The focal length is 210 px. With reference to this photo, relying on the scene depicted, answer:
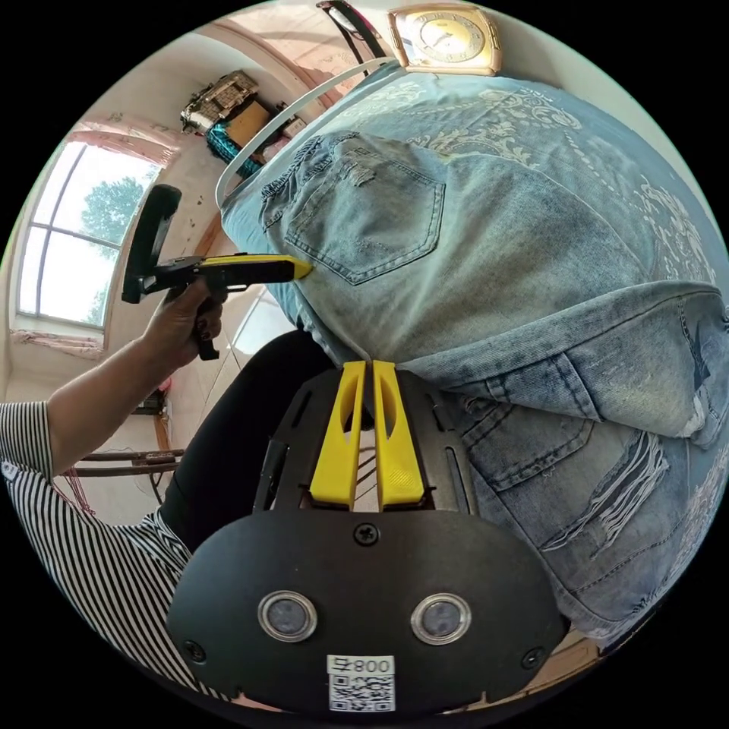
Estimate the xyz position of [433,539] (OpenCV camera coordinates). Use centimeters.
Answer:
(1.7, 4.3, 4.3)

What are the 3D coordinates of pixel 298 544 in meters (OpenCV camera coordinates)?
(-0.017, 0.044, 0.042)

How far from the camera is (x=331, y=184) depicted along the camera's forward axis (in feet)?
0.685

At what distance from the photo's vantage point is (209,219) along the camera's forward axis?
1745 millimetres

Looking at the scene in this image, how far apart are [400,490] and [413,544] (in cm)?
1.9

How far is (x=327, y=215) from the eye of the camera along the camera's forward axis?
0.211 meters

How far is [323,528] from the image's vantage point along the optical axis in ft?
0.149

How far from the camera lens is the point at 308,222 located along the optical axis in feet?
0.719

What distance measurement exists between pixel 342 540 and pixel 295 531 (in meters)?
0.013

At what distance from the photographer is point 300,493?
58mm

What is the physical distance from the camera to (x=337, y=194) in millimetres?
206

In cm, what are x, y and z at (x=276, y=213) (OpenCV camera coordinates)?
(-12.8, -22.3, 23.9)

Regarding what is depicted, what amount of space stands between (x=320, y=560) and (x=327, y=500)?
21 millimetres

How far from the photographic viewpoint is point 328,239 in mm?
206

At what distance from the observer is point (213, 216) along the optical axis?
175.3cm
